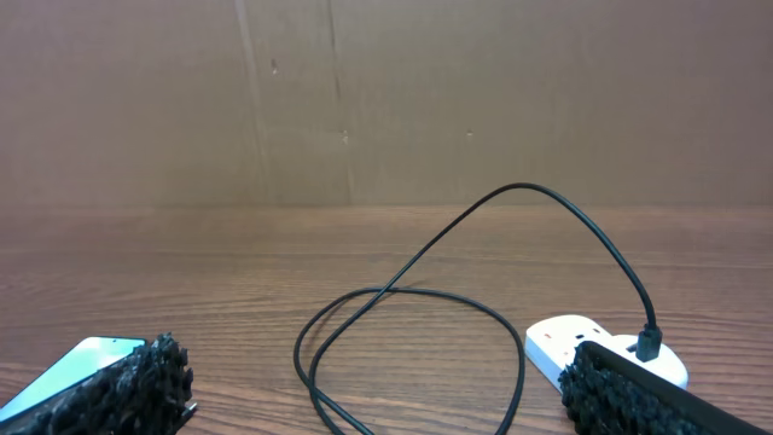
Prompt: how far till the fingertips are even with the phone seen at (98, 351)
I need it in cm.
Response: 20.5 cm more.

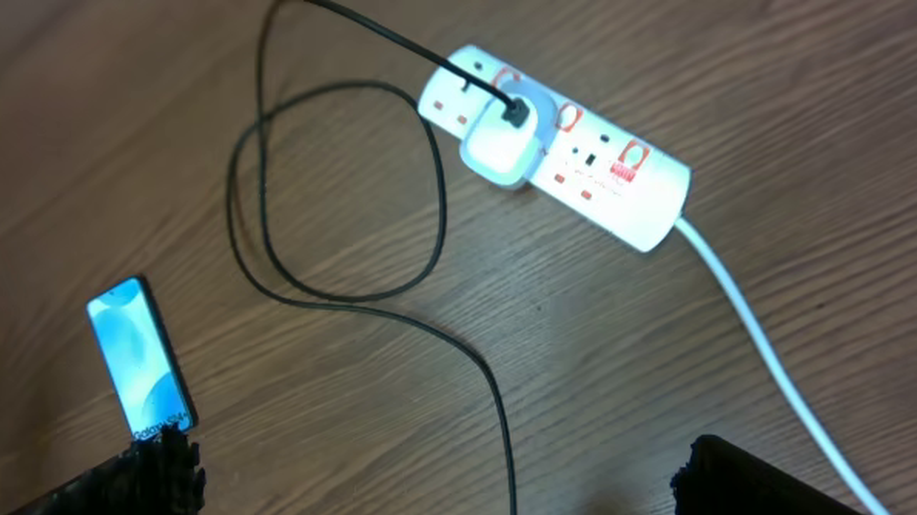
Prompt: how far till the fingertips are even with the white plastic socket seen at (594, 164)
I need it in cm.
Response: 27.8 cm more.

